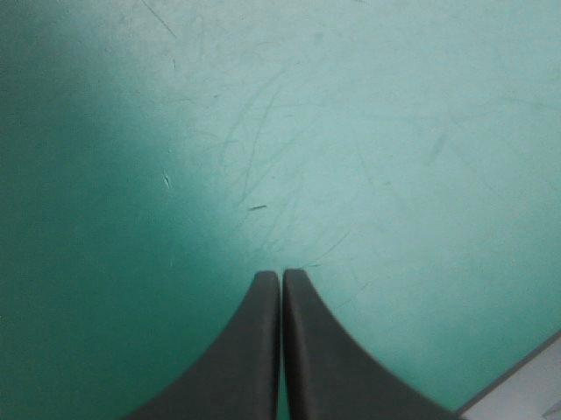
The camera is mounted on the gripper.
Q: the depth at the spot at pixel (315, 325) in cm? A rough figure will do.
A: around 9 cm
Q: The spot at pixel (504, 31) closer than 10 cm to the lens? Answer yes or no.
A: no
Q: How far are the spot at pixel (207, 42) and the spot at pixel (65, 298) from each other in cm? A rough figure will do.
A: around 16 cm
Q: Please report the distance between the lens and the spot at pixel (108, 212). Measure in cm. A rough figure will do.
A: around 23 cm
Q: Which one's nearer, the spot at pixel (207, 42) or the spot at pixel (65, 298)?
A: the spot at pixel (65, 298)
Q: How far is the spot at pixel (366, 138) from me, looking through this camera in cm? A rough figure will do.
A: around 23 cm
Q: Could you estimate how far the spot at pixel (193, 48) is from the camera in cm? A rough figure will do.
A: around 25 cm
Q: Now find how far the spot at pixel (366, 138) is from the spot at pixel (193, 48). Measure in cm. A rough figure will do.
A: around 11 cm
